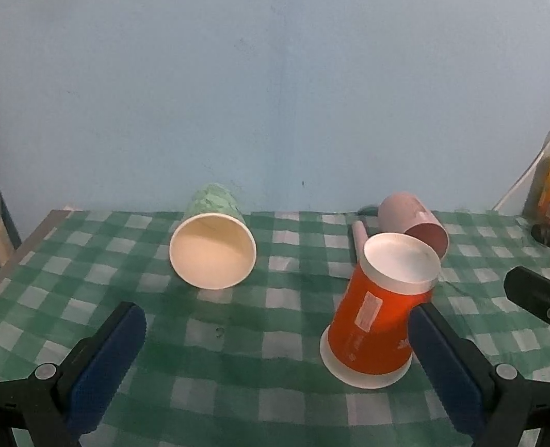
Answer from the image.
what is distance of pixel (214, 100) to the camera
a. 0.384 metres
b. 1.795 metres
c. 3.878 metres
d. 0.830 metres
a
what is distance of pixel (297, 239) to the camera
a. 0.414 metres
b. 0.206 metres
a
what is distance of pixel (75, 195) to the camera
a. 0.436 metres
b. 0.942 metres
a
what is distance of pixel (474, 12) to the camera
a. 0.153 metres
b. 0.106 metres
c. 0.318 metres
d. 0.220 metres
c
what is distance of pixel (277, 325) to the camera
a. 0.142 metres
b. 0.288 metres
b
what is distance of pixel (452, 163) to the camera
a. 0.943 metres
b. 4.139 metres
c. 0.450 metres
d. 1.975 metres
c
For this image, determine the depth of pixel (199, 330).
a. 0.195 metres
b. 0.139 metres
c. 0.099 metres
d. 0.274 metres
d
Estimate the true distance between pixel (452, 163) and pixel (277, 325).
a. 0.380 metres
b. 0.177 metres
c. 0.814 metres
a
